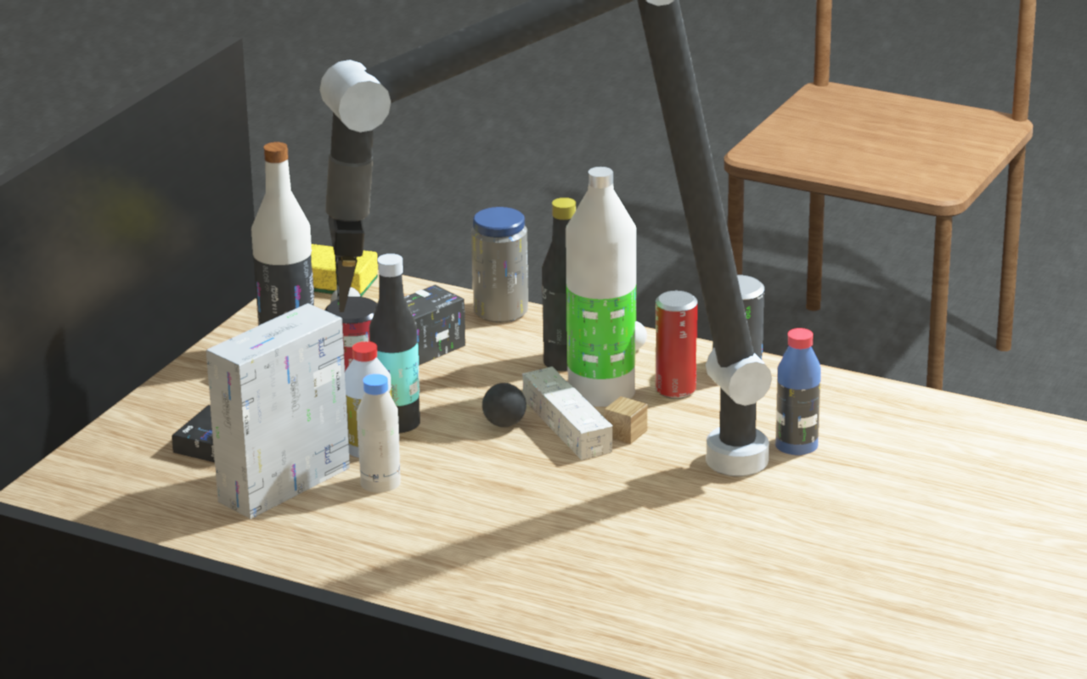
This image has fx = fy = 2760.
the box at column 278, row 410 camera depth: 10.8 ft
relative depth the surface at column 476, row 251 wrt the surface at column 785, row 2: -9.9 ft
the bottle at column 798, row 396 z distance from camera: 11.2 ft
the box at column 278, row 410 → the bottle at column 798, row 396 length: 2.1 ft
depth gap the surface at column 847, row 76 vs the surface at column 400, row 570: 10.2 ft
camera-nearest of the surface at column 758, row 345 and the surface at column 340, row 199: The surface at column 340, row 199
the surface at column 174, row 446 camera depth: 11.3 ft
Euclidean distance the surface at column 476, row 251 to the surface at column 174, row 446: 1.7 ft
